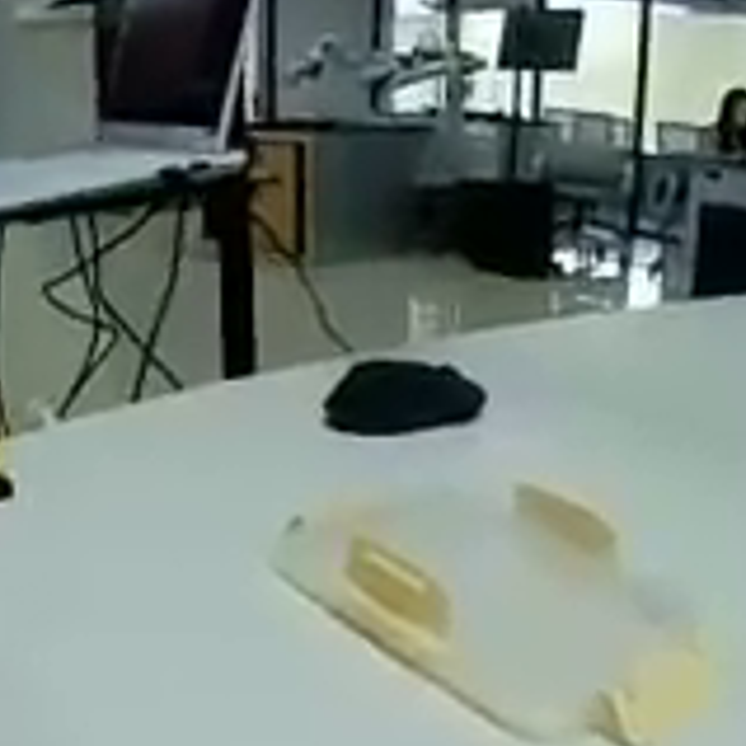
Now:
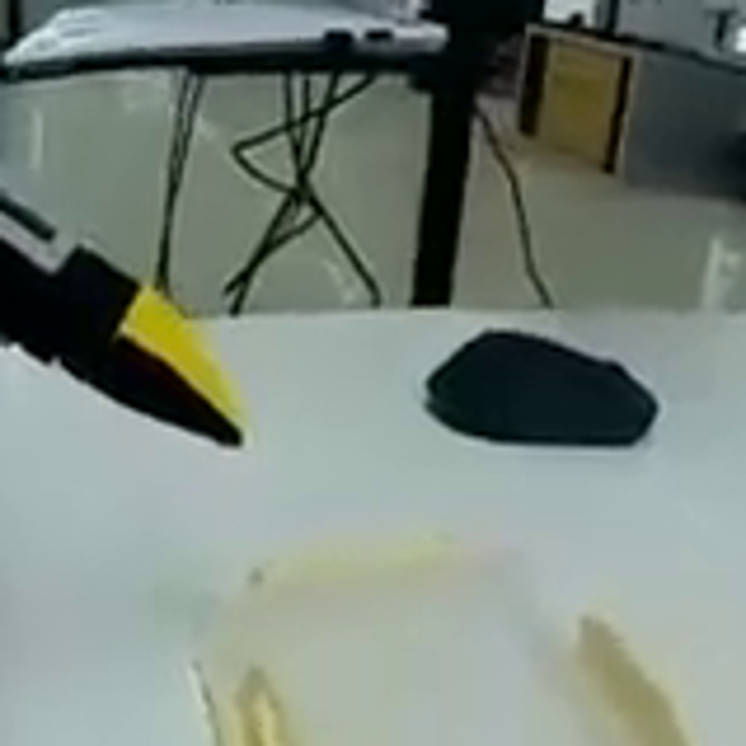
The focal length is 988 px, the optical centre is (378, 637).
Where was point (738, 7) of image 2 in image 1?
[392, 69]
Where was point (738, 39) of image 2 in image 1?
[396, 100]
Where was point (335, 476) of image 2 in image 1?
[294, 470]
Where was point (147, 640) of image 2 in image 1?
[240, 573]
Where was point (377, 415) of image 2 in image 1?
[292, 434]
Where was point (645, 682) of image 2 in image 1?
[566, 504]
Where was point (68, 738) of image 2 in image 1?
[229, 627]
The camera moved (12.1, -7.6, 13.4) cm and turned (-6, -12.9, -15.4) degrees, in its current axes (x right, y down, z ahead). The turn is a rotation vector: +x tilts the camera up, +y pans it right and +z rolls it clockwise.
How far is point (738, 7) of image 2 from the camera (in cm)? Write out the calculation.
Same point in image 1: (392, 69)
Lens distortion: too large to triangulate
Depth ~ 424.5 cm
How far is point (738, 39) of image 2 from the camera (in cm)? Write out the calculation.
Same point in image 1: (396, 100)
Lens distortion: too large to triangulate
Depth ~ 429.3 cm
